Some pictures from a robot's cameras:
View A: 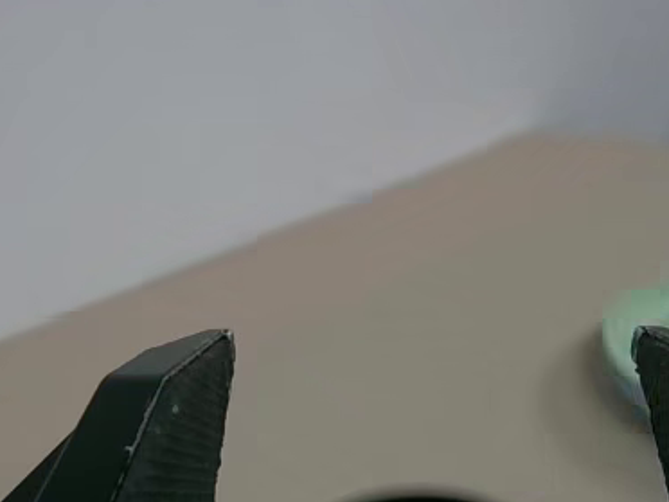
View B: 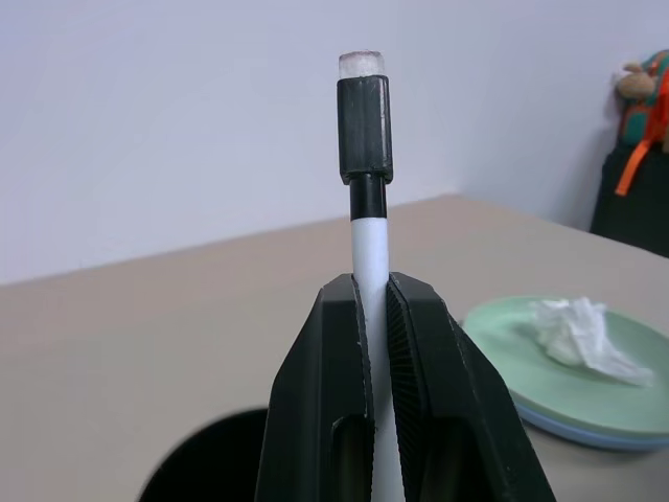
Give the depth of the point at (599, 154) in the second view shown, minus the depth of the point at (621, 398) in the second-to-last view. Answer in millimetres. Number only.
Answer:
594
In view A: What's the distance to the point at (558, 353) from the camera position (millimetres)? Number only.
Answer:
422
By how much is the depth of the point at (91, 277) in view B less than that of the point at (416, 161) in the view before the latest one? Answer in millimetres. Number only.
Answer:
266
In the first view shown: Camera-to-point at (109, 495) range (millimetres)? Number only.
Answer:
62
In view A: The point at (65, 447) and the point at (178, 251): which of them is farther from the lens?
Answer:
point at (178, 251)
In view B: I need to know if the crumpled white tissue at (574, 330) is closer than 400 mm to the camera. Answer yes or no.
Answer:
yes
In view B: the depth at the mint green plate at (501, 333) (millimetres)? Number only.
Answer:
383
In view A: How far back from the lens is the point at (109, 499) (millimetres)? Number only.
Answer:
62
